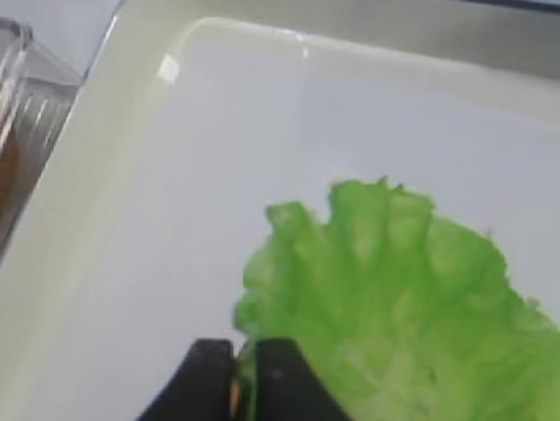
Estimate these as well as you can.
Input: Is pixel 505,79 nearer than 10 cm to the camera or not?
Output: No.
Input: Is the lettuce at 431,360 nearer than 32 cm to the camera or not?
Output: Yes.
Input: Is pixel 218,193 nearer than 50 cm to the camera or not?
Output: Yes.
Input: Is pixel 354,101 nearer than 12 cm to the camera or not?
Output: No.
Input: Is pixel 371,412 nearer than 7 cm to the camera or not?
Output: No.
